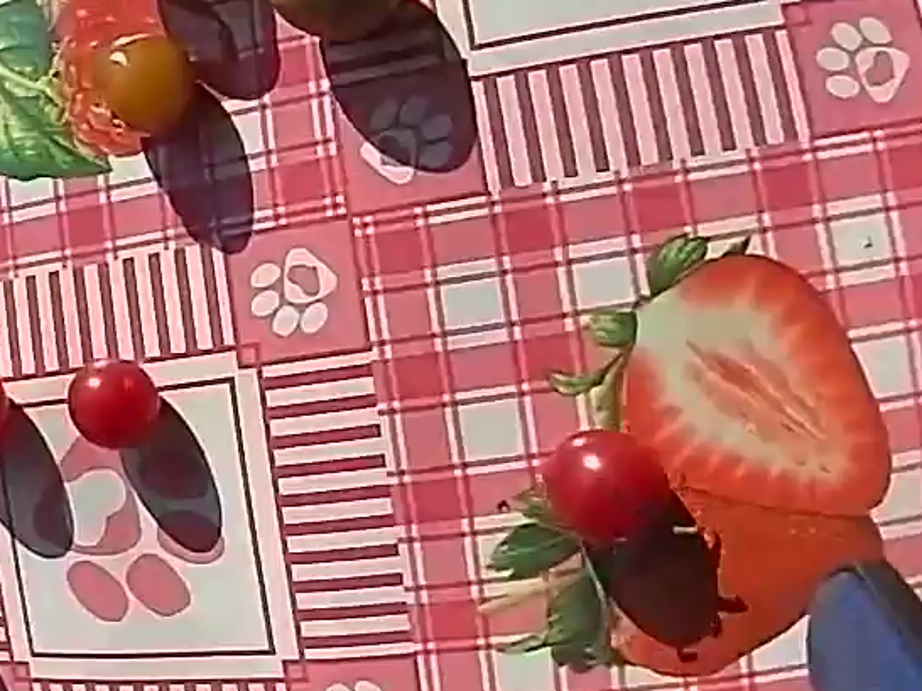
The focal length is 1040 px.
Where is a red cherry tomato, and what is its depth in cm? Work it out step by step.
Pixel: (605, 482)
Opposite edges: (556, 516), (651, 452)
Apparent size = √((651 - 556)² + (516 - 452)²) = 115 px
Actual size ≈ 2.2 cm
Distance = focal length × actual size / apparent size = 1040 × 2.2 / 115 = 19.9 cm
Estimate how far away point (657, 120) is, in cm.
20.4
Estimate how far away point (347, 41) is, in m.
0.222
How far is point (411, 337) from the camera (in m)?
0.214
